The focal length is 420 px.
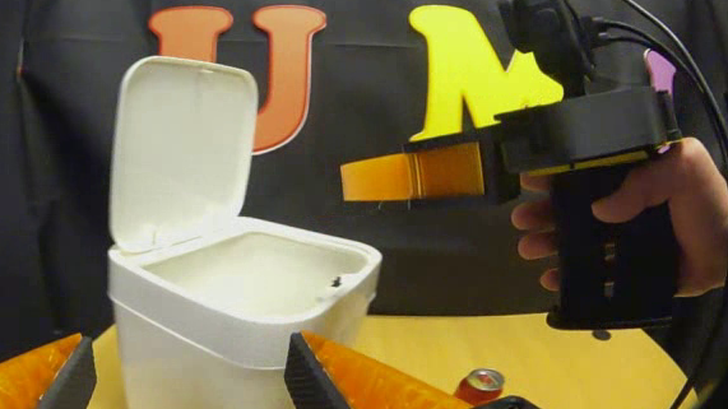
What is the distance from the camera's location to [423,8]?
2.091 ft

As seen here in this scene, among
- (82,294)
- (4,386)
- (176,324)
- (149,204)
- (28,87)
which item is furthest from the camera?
(82,294)

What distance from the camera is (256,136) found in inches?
25.42

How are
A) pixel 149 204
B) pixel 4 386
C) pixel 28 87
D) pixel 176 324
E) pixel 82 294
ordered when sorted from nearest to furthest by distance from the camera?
pixel 4 386 → pixel 176 324 → pixel 149 204 → pixel 28 87 → pixel 82 294

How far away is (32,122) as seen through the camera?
1.763ft

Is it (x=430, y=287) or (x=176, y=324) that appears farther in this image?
(x=430, y=287)

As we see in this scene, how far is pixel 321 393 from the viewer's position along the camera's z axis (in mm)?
110

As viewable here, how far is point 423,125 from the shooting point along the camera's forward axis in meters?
0.68

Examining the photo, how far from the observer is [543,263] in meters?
0.77

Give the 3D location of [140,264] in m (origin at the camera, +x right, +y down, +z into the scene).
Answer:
(-0.182, 0.061, 0.300)

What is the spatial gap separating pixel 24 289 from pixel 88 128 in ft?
1.36

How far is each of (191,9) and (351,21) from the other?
0.28 meters

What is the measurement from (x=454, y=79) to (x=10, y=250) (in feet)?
2.93

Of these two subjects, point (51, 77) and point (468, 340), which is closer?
point (51, 77)

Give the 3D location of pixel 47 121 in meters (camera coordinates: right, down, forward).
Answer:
(-0.553, -0.170, 0.552)

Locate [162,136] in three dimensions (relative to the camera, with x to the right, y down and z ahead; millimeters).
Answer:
(-169, -66, 310)

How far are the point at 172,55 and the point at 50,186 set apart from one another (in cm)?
36.7

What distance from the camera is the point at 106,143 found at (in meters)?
0.58

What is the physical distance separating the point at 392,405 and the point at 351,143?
1.953 feet

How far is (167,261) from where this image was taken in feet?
1.10

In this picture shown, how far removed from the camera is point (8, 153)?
518 mm

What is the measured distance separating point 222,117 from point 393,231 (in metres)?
0.41

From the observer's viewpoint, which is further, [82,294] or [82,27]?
[82,294]
